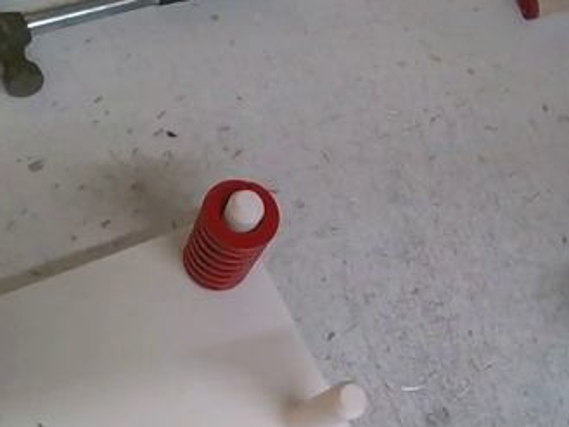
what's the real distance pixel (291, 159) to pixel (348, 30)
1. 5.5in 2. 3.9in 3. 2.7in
2
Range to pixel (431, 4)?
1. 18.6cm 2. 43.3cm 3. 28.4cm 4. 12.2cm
2
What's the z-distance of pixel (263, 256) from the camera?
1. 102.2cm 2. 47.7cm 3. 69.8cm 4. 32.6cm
4
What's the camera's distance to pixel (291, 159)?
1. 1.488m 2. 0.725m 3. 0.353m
3
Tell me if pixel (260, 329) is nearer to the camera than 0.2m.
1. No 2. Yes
1
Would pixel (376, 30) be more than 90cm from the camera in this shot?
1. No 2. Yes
1
